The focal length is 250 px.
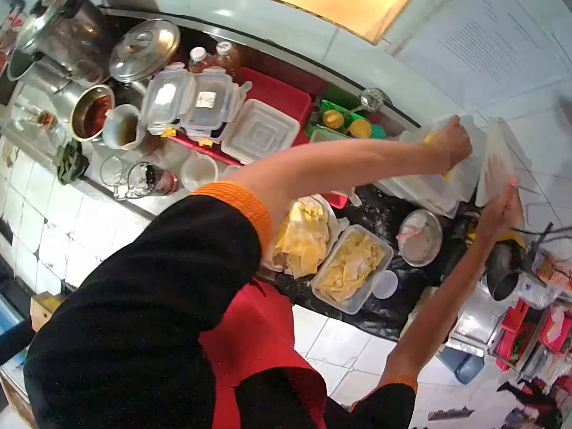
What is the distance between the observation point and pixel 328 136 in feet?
1.95

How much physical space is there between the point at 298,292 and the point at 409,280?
0.38 metres

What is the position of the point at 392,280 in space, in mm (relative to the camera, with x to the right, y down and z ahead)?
(328, 200, 711)

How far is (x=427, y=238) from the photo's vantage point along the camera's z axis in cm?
77.0

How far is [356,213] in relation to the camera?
29.29 inches

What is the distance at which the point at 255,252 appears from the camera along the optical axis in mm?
224

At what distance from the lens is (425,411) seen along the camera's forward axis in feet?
6.08

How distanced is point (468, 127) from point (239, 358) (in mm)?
634

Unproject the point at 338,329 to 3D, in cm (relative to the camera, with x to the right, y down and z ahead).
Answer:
(38.1, 83.9, 169.6)

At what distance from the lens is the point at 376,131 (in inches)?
23.62

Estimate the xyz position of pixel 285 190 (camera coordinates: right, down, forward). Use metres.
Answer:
(-0.001, -0.025, 0.270)

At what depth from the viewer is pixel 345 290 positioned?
2.378 feet

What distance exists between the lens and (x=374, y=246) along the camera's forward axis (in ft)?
2.46

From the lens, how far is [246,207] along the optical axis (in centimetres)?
21.5

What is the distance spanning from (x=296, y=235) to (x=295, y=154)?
0.42m
